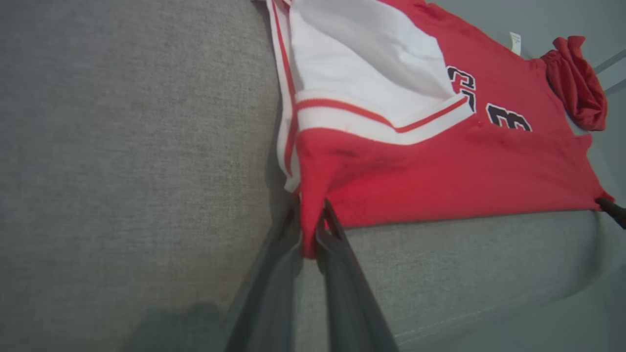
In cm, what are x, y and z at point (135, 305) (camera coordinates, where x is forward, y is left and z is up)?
(9.1, 6.9, -4.7)

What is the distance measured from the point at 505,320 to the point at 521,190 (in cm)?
11.6

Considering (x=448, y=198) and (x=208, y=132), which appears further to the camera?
(x=448, y=198)

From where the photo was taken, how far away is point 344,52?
15.1 cm

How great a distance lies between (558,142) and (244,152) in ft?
1.192

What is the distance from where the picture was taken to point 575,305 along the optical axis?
0.234 meters

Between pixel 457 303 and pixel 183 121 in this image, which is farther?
pixel 457 303

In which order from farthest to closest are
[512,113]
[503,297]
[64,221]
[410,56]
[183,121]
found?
[512,113], [503,297], [410,56], [183,121], [64,221]

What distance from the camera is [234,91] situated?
0.426 ft

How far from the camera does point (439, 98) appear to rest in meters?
0.167

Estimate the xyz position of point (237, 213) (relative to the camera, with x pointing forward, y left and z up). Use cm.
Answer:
(11.4, 3.6, -1.3)

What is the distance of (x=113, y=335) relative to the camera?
86 millimetres

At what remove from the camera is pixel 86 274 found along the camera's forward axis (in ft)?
0.284

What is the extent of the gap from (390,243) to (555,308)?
0.698ft

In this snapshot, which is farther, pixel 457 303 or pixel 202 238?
pixel 457 303

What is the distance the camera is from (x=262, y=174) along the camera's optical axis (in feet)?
0.406

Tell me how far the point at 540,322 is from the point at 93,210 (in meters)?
0.327

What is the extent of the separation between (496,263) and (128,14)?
29.8 cm

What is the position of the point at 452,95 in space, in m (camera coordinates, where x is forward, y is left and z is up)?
(0.169, -0.100, 0.065)

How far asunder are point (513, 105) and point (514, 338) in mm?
232

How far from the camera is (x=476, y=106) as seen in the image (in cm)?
21.8

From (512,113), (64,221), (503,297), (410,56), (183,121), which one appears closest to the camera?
(64,221)

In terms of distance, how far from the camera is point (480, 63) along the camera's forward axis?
0.259 meters
